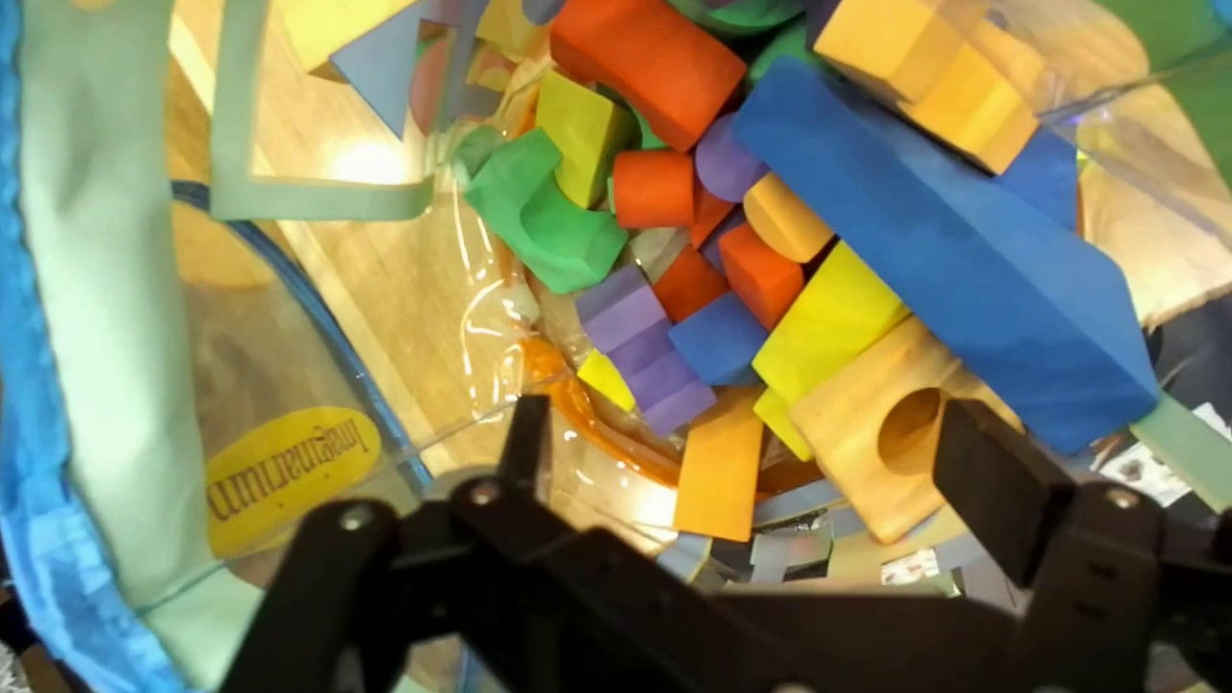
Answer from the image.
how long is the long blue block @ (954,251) About 16.6 cm, I think.
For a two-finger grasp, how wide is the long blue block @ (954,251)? It measures about 5.3 cm.
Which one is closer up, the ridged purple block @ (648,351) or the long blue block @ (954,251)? The long blue block sits closer.
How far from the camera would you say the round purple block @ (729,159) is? About 29.2 cm from the camera.
